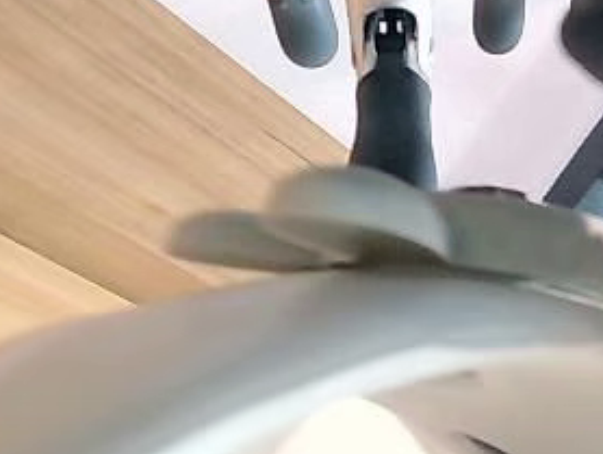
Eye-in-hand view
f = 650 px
distance from the point at x=573, y=402 to the point at x=419, y=14, in inches?
=> 3.8
What's the camera's distance to the point at x=573, y=402, in inches?
=> 2.9
Determine whether the point at x=363, y=374 is positioned at a distance of less than 2 inches from the camera. (yes/no)
=> No.
From the camera's point of view, which is nearer: the point at x=515, y=253 or the point at x=419, y=14?
=> point at x=515, y=253
